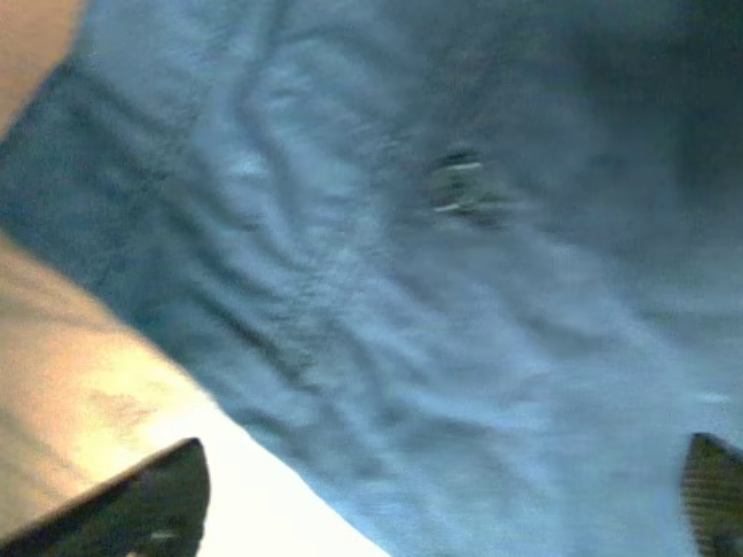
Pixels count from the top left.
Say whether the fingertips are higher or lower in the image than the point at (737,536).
Higher.
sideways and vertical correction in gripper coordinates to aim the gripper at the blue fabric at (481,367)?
Right: 1.3 cm, down: 3.2 cm.
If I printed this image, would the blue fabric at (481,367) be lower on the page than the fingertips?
No.
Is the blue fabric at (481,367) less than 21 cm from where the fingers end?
Yes.
